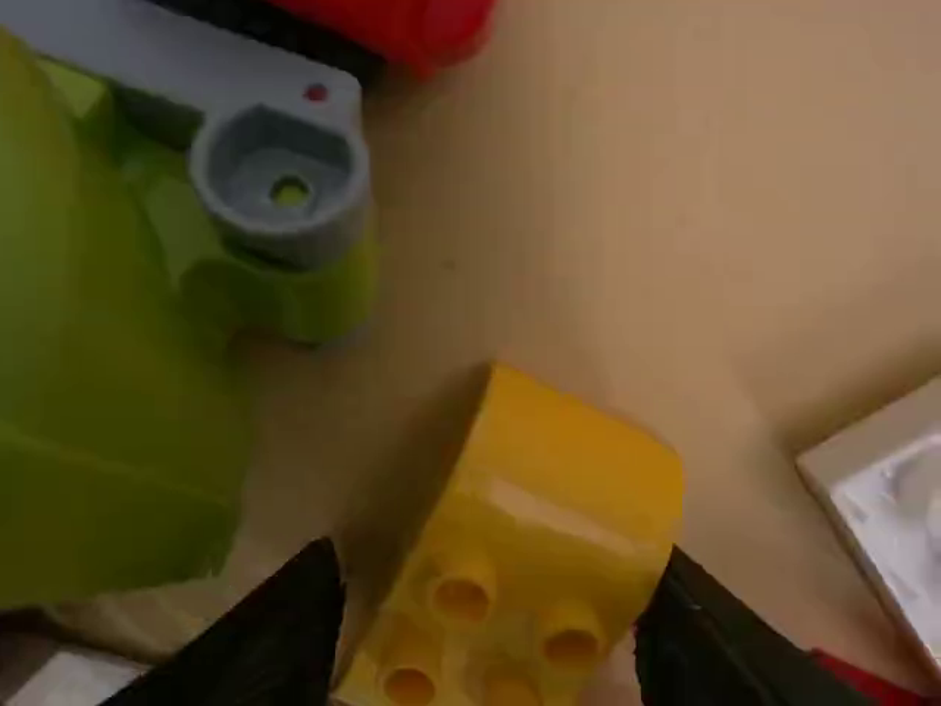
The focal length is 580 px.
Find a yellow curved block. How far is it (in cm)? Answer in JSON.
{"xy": [534, 565], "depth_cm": 7.4}
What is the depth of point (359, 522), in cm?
10.0
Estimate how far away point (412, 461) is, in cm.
9.5
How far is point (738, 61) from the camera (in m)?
0.07
